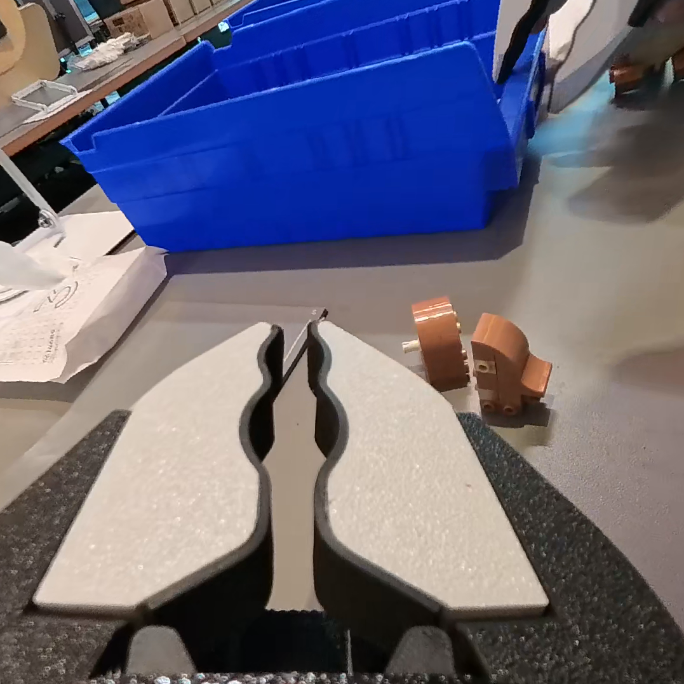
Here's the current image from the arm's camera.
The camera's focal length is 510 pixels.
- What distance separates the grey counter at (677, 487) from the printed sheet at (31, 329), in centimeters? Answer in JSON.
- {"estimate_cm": 36.1}
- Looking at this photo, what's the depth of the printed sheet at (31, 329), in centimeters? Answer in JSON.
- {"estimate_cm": 33.2}
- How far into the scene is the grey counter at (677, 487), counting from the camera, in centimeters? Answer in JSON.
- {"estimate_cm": 17.2}
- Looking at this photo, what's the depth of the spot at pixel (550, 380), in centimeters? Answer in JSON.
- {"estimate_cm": 21.7}
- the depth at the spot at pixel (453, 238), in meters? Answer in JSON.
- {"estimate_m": 0.312}
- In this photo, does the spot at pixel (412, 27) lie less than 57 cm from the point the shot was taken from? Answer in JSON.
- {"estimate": true}
